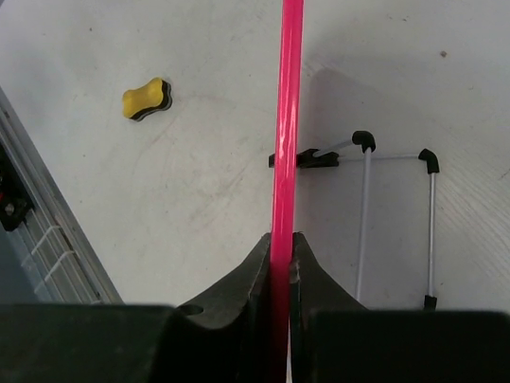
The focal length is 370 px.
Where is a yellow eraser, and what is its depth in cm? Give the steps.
Location: (151, 99)
Edge pixels: (141, 87), (151, 112)
Apparent size = √((151 − 141)² + (112 − 87)²) = 27 px
Actual size ≈ 3.6 cm
Depth = focal length × actual size / apparent size = 370 × 3.6 / 27 = 49.3 cm
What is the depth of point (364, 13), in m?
0.392
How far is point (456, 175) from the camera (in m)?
0.342
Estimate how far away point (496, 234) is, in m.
0.325
